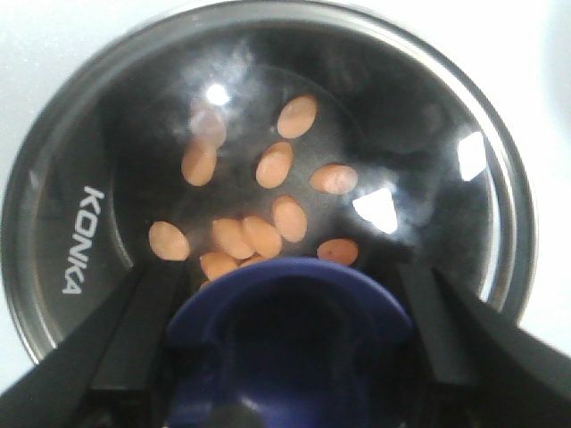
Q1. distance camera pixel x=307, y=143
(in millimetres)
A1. 236 mm.

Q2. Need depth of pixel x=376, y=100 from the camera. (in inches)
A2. 8.6 in.

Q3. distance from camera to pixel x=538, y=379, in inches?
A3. Somewhere near 2.7 in.

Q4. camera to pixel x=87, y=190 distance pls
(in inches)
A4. Roughly 7.7 in from the viewpoint.

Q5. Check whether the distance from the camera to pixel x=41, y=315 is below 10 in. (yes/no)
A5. yes

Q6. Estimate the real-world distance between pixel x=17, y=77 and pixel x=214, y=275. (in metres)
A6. It's about 0.136 m.

